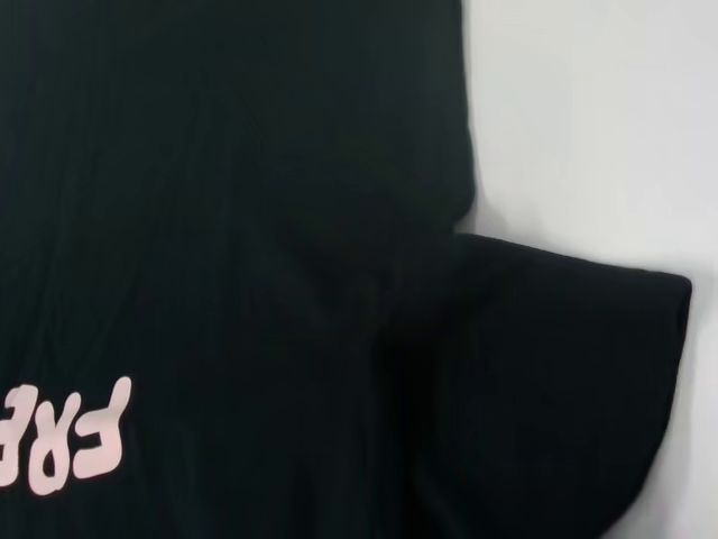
[request] Range to the spot at column 159, row 279? Answer in a sentence.
[reply] The spot at column 159, row 279 appears at a camera distance of 34.4 cm.
[request] Looking at this photo, what's the depth of the spot at column 125, row 455? Answer in a sentence.
[reply] The depth at the spot at column 125, row 455 is 31.3 cm.
[request] Answer this for the image: the spot at column 169, row 365 closer to the camera than the spot at column 603, row 293? (yes/no)
[reply] No.
